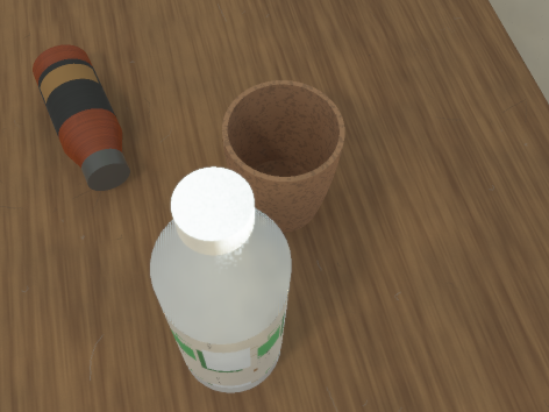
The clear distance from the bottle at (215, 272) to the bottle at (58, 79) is 103 mm.
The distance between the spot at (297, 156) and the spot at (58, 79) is 177 mm.
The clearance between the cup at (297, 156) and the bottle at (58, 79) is 71 mm.
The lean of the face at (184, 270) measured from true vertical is 26°.
